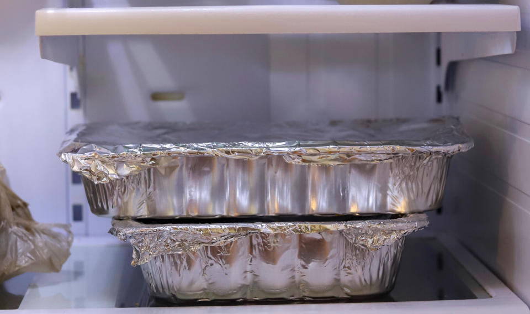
> Using depth, how far is the foil lid at (254, 140) from the white plastic panel at (277, 21)? A rough figure will do.
approx. 127 millimeters
> Can you estimate how long the white plastic panel at (277, 21) is? A rough figure will do.
approx. 360 millimeters
> The foil lid at (254, 140), length end to end? A rough figure will do.
approx. 331 millimeters
